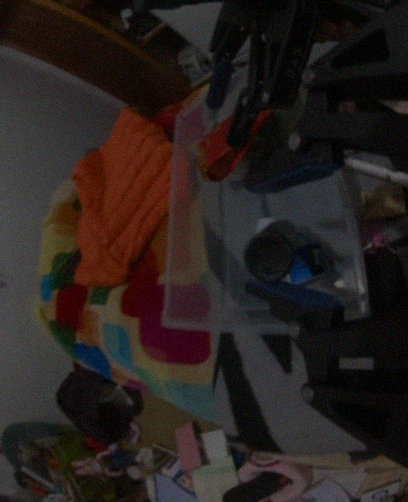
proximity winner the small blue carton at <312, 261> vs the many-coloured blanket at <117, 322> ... The small blue carton.
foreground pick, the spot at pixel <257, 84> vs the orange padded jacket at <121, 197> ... The spot at pixel <257, 84>.
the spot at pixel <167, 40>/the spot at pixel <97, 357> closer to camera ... The spot at pixel <97, 357>.
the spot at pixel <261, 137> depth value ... 21.7 cm.
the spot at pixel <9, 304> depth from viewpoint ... 104.6 cm.
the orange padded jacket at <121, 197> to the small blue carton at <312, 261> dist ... 46.5 cm.
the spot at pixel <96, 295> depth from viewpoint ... 59.5 cm.
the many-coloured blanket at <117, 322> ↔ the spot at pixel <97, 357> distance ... 19.0 cm.
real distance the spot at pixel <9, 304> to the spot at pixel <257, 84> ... 166.9 cm.
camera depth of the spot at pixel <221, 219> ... 26.9 cm.
